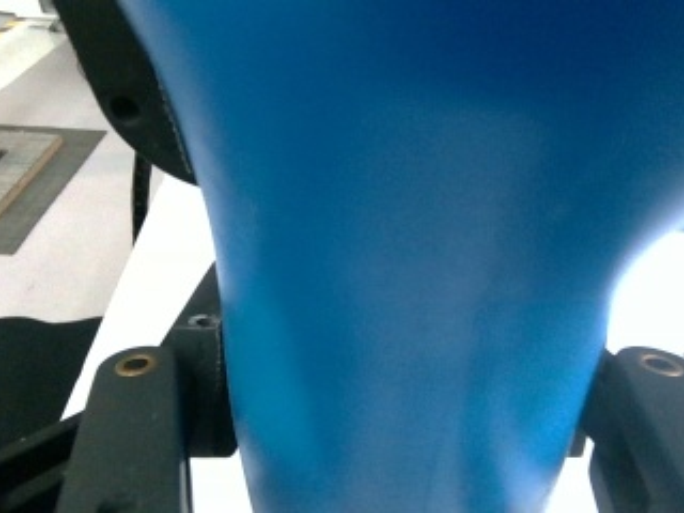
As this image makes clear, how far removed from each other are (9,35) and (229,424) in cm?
302.3

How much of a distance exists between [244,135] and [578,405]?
2.45 inches

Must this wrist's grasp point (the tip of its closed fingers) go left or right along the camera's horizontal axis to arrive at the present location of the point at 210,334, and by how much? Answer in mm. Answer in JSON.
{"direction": "left", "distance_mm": 28}

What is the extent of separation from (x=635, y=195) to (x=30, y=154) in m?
1.816

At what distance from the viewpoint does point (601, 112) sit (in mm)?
39

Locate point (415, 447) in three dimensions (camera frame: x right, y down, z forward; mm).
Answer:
(10, 26, 63)

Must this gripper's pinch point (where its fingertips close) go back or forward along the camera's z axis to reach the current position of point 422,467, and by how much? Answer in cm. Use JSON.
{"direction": "back", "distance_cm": 4.7}

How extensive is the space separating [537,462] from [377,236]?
0.050 m

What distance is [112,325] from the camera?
0.657ft

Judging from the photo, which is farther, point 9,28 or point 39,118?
point 9,28

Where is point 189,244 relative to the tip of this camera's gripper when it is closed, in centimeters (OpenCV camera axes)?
(-8.4, -1.3, 12.7)

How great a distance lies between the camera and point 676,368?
0.246 feet

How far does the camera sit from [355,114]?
0.129ft

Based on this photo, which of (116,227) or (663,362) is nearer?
(663,362)

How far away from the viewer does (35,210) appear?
1.319m

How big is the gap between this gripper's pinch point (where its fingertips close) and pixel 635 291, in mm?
185

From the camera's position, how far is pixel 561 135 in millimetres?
40

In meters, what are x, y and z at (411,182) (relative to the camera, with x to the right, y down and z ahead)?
(0.006, -0.007, 0.042)

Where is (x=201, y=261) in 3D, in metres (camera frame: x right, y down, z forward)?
(-0.071, 0.003, 0.232)

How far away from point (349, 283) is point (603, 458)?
54 millimetres

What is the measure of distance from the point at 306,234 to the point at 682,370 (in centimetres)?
6.6

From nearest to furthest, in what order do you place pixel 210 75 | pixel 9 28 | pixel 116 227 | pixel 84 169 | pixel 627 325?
pixel 210 75 → pixel 627 325 → pixel 116 227 → pixel 84 169 → pixel 9 28

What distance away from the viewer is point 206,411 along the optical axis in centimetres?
7.5

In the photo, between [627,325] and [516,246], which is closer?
[516,246]

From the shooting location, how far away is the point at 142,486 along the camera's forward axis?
0.165 ft

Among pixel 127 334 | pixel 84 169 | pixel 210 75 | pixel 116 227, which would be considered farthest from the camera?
pixel 84 169

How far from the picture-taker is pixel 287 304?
5.4 cm
